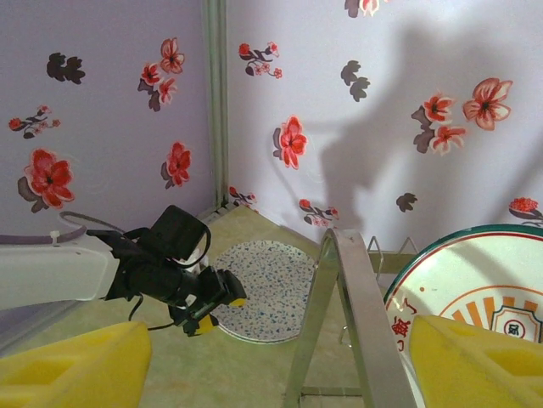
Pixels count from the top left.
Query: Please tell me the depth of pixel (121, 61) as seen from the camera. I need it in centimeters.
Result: The depth is 58.2cm.
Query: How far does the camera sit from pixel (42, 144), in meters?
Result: 0.542m, roughly.
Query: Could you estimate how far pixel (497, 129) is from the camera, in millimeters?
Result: Roughly 460mm.
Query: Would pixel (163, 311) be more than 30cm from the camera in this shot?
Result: Yes
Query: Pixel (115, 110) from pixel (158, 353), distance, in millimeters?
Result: Roughly 446mm.
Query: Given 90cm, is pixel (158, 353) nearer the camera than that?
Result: Yes
